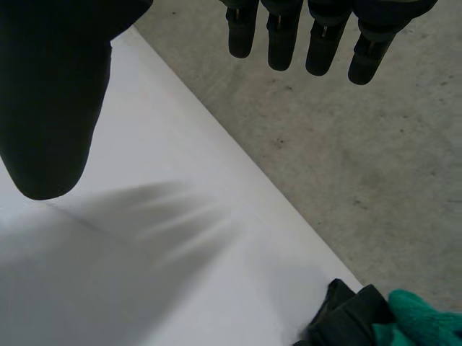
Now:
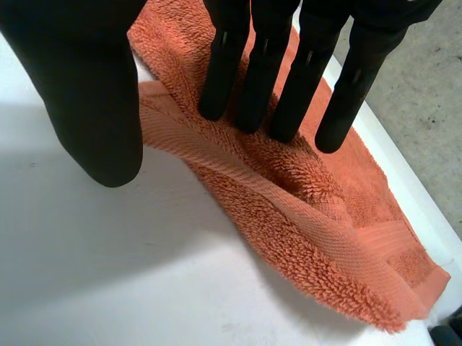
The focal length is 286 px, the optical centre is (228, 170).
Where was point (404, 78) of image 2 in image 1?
[252, 107]
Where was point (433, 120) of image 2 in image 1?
[281, 140]
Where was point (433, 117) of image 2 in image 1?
[280, 137]
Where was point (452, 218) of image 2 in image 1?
[313, 222]
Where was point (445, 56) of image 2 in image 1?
[279, 86]
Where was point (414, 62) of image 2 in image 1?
[257, 92]
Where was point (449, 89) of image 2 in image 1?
[287, 113]
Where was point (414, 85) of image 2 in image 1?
[261, 112]
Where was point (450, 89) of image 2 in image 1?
[287, 113]
